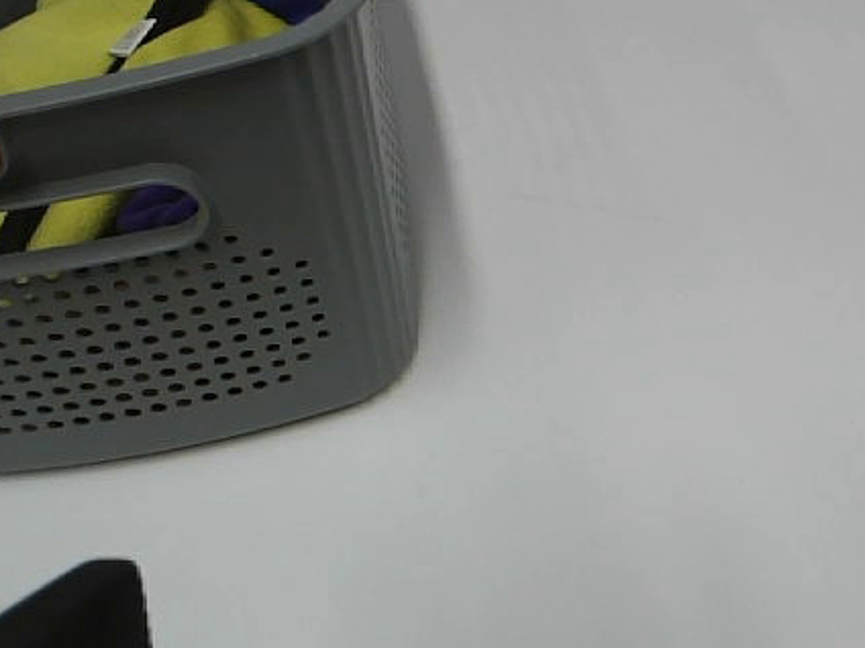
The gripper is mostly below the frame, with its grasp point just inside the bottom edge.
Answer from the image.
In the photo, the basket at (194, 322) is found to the left of the gripper.
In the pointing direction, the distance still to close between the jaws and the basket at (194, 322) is 10.4 inches.
